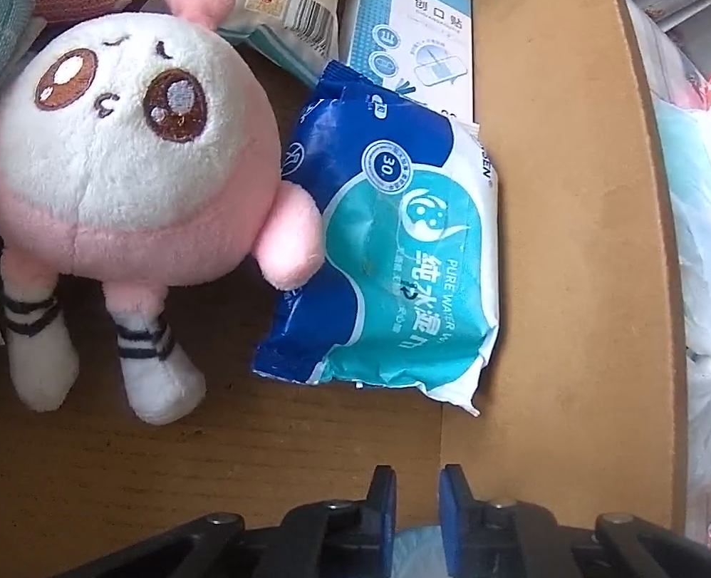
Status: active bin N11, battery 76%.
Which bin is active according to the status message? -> Bin N11
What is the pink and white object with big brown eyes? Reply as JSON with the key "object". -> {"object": "plush toy"}
What distance separates the spot located at column 561, row 171 from the camera? Roughly is fine. Spell it out. -> One hundred ninety-eight millimetres.
Let me know the depth of the point at column 330, row 137. Roughly is fine. Spell it out. -> One hundred ninety-two millimetres.
I want to know how far the spot located at column 561, row 171 is from the point at column 295, row 160. Roughly is fine. Spell it out. -> One hundred four millimetres.
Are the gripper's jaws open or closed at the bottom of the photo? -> The gripper's jaws are open, with a gap between them.
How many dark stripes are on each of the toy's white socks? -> There are two dark stripes on each sock.
